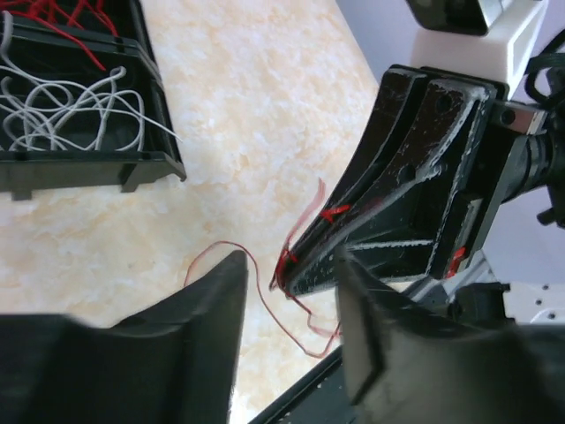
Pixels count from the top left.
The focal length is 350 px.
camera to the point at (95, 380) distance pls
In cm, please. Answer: From where the picture was taken, the point at (95, 380) is about 4.4 cm away.
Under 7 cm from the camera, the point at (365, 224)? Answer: Nope.
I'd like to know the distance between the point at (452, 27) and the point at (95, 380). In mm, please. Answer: Taking depth into account, the point at (452, 27) and the point at (95, 380) are 189 mm apart.
